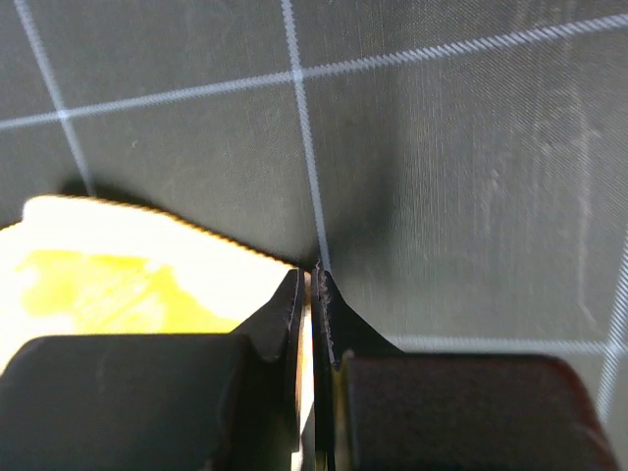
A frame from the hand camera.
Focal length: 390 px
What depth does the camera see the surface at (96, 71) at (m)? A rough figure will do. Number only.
0.15

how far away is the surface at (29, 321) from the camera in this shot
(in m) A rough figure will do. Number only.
0.17

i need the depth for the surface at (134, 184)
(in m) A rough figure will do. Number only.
0.16

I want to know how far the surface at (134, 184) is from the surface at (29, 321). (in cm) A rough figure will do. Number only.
8

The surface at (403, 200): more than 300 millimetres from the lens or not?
no

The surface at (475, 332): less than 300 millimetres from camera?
yes

